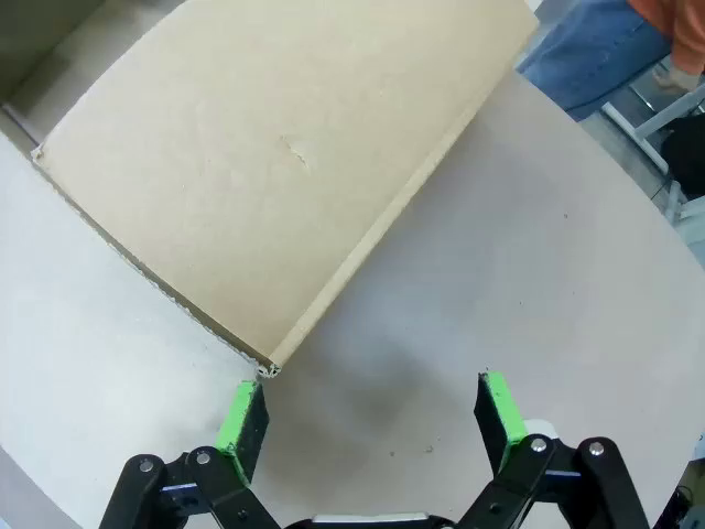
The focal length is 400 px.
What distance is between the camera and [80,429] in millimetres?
136

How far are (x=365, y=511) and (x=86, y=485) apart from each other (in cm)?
17.5

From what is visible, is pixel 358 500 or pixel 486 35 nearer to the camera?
pixel 486 35

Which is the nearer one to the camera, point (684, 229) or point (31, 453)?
point (31, 453)

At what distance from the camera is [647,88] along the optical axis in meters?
1.443

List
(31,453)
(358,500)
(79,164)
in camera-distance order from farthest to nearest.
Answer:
(358,500) > (31,453) > (79,164)

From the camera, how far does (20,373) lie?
0.441ft

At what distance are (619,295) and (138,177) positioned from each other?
34.3 cm

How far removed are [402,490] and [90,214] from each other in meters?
0.241

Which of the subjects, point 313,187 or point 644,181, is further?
point 644,181

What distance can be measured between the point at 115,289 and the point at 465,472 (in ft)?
0.793

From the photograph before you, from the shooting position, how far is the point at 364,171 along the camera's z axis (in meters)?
0.149

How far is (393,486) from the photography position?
238mm

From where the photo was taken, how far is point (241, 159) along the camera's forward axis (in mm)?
132

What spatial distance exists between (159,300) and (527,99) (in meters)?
0.318

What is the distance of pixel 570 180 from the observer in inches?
11.52

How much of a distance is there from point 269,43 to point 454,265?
0.187 m

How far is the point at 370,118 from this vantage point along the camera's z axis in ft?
0.487

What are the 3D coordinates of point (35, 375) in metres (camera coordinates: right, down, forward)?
(-0.144, 0.046, 0.135)

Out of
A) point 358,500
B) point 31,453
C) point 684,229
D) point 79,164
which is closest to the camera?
point 79,164

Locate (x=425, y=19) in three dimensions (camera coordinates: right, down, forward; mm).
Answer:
(33, -117, 155)

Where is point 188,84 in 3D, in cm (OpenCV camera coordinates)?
(-5.8, -6.7, 12.2)

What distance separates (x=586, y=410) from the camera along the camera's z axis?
0.264 meters
